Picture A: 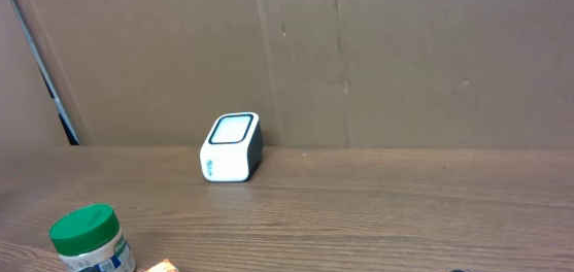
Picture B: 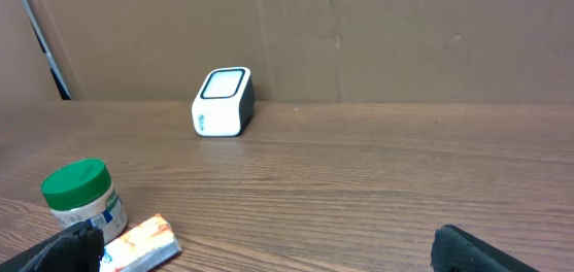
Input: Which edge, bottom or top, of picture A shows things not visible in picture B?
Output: top
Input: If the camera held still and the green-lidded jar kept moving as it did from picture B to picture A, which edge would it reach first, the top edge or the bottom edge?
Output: the bottom edge
